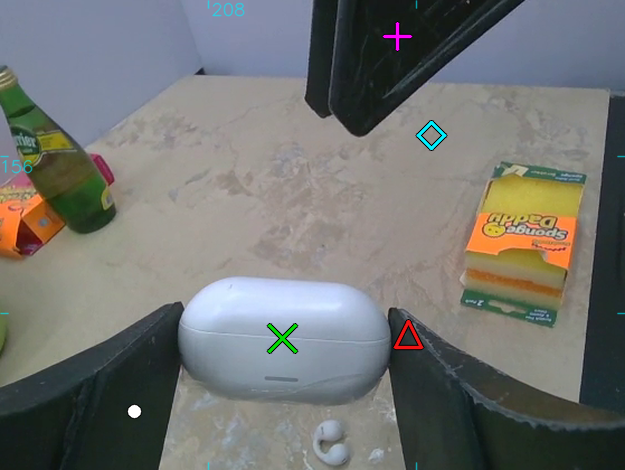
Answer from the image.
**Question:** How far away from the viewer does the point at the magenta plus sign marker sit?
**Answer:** ~4 in

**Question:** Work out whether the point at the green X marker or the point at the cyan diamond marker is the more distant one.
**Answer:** The point at the cyan diamond marker

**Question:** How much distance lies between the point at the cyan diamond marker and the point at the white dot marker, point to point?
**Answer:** ~20 in

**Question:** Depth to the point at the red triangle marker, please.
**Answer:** ~5 in

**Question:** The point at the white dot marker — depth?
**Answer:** ~4 in

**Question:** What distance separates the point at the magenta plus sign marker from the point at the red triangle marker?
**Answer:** ~3 in

